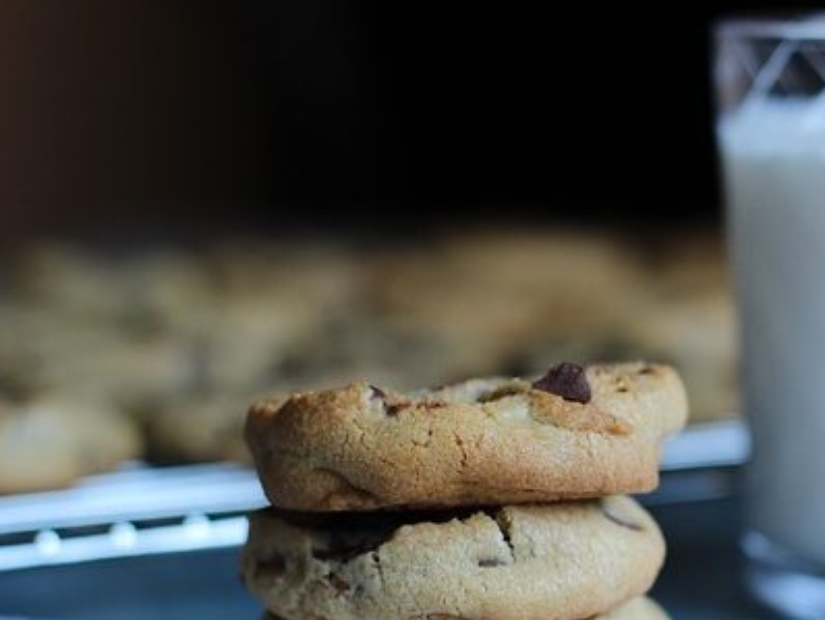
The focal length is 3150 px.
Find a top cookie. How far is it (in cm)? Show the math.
Position in the image: (469, 442)
Endpoints: (253, 455), (685, 417)
Apparent size = sqrt((685 - 253)**2 + (455 - 417)**2) = 434 px
Physical size ~ 6.0 cm
Depth = focal length * physical size / apparent size = 3150 * 6.0 / 434 = 43.5 cm
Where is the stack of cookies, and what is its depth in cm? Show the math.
Position in the image: (467, 546)
Endpoints: (243, 567), (658, 529)
Apparent size = sqrt((658 - 243)**2 + (567 - 529)**2) = 417 px
Physical size ~ 5.8 cm
Depth = focal length * physical size / apparent size = 3150 * 5.8 / 417 = 43.8 cm
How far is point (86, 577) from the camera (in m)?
0.531
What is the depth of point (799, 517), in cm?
51.4
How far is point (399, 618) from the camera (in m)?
0.434
